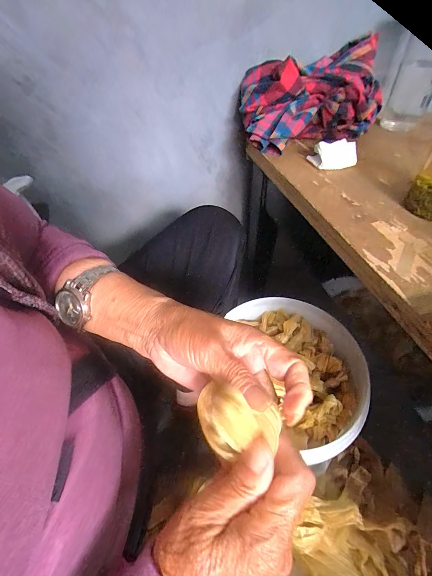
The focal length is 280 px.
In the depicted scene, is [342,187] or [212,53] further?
[212,53]

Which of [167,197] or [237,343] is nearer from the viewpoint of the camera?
[237,343]

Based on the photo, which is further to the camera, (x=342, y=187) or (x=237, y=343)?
(x=342, y=187)

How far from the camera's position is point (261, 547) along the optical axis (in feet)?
0.470

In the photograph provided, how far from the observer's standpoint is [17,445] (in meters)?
0.151

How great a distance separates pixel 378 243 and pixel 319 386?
0.802 ft

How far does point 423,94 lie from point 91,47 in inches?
22.93

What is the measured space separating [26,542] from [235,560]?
0.112 m

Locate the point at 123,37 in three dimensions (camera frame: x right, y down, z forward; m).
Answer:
(-0.156, -0.420, 0.469)

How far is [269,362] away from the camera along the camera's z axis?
210 mm

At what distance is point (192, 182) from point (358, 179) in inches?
14.29

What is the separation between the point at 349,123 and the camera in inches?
19.38

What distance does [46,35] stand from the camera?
44.3cm

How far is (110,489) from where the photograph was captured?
213 mm

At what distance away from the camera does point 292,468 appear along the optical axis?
0.539 ft

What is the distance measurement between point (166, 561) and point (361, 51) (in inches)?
27.62

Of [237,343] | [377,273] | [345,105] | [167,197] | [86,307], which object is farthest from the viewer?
[167,197]

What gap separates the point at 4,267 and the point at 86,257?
0.346ft

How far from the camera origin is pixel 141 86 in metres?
0.523

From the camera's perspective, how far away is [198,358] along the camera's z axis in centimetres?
19.8

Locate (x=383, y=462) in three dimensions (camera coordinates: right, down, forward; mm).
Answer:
(325, 339, 544)

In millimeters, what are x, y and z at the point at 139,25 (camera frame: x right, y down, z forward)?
(-127, -439, 468)

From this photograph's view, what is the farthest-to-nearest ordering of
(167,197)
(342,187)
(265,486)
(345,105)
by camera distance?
(167,197)
(345,105)
(342,187)
(265,486)
